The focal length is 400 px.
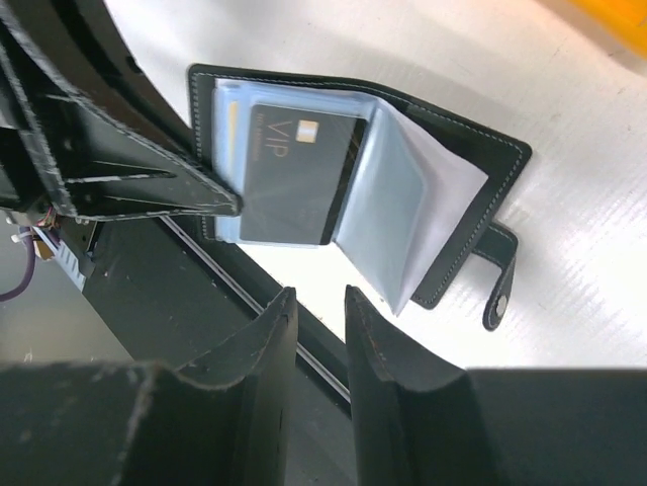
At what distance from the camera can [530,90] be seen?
7.54 inches

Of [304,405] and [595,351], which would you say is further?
[304,405]

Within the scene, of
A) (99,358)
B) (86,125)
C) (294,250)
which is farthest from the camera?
(99,358)

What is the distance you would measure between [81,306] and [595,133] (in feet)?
1.48

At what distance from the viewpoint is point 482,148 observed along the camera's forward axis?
18.5 centimetres

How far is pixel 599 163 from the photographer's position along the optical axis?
0.18 m

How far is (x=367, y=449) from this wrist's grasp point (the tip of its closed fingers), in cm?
7.0

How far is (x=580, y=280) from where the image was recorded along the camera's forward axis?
0.19 meters

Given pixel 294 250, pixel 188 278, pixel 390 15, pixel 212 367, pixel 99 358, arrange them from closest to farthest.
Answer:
pixel 212 367 → pixel 390 15 → pixel 294 250 → pixel 188 278 → pixel 99 358

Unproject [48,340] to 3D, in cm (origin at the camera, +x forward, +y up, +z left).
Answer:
(44.5, -10.5, 31.5)

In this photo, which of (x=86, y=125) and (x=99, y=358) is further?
(x=99, y=358)

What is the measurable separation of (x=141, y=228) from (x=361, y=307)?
282 millimetres

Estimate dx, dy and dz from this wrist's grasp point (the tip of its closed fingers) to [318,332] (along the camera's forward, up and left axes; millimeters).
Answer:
(119, -40, 2)

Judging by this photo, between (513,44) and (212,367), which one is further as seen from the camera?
(513,44)

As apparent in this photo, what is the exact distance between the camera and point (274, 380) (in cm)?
8.7

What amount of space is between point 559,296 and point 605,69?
0.351 ft

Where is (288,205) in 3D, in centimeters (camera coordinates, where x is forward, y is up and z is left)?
(21.3, 2.3, 1.9)

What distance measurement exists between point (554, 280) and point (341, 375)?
0.14 m

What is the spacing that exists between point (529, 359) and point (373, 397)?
167 mm

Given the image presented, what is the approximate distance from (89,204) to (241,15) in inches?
6.58

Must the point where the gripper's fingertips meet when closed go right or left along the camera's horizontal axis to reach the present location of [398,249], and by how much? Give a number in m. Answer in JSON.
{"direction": "right", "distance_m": 0.036}

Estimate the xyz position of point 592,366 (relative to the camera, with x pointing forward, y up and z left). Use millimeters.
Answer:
(192, -58, -132)

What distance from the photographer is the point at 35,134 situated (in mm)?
162

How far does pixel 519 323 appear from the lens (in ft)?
0.68

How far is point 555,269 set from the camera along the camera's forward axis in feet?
0.64

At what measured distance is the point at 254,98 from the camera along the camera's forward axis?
0.17 m

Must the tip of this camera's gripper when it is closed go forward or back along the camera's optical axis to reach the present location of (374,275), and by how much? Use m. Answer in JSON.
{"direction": "forward", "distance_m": 0.059}
